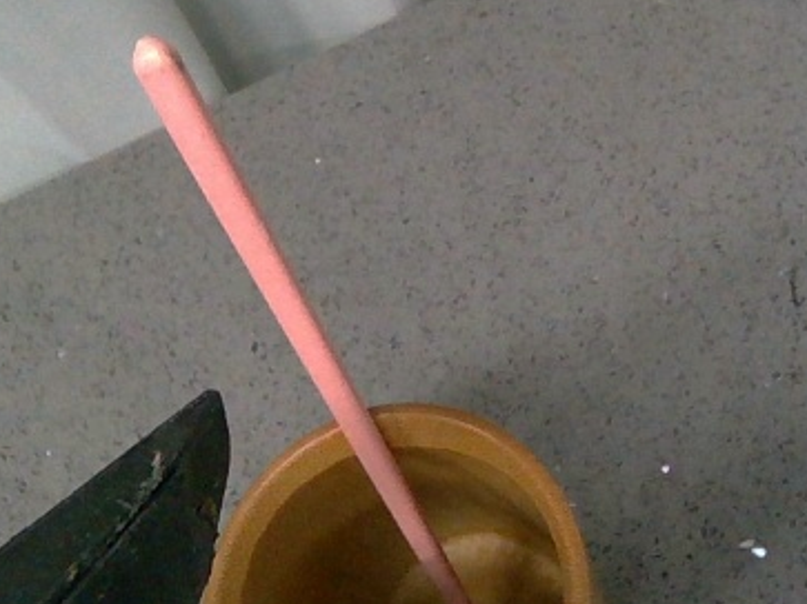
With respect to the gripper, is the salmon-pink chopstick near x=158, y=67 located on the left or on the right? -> Left.
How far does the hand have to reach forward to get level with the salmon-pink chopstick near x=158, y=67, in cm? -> 7.0 centimetres in the pointing direction.
